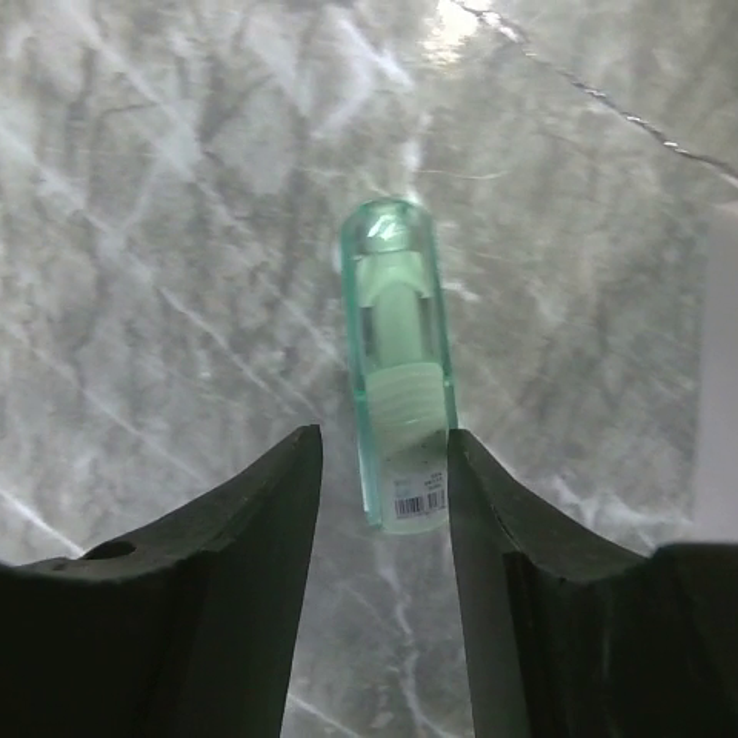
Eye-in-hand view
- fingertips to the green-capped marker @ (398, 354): 2.4 cm
